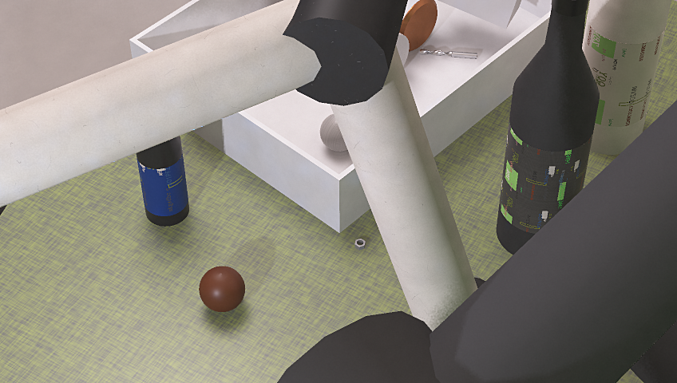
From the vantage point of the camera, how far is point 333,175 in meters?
1.29

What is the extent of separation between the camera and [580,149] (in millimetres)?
1209

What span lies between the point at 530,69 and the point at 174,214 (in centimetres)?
38.4

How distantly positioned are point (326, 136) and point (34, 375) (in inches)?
14.95

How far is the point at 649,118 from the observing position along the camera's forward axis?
4.746 ft

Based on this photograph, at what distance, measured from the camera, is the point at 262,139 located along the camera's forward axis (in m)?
1.34

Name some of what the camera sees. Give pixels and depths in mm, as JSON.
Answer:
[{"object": "ball", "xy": [222, 289], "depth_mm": 1240}, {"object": "bottle", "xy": [548, 129], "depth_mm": 1184}]

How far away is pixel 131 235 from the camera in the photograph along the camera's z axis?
4.381 feet

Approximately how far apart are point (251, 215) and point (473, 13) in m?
0.34

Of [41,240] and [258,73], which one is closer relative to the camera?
[258,73]

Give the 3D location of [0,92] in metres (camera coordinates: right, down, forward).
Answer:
(-0.680, -0.200, 2.738)

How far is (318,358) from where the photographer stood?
657 mm

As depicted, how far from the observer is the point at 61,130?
2.554 feet

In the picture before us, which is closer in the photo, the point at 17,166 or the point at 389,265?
the point at 17,166

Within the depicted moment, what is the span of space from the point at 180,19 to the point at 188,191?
204mm

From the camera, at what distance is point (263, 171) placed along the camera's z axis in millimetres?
1376

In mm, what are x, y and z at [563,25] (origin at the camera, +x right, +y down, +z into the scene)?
(186, -138, 1128)

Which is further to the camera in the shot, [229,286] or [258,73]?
[229,286]
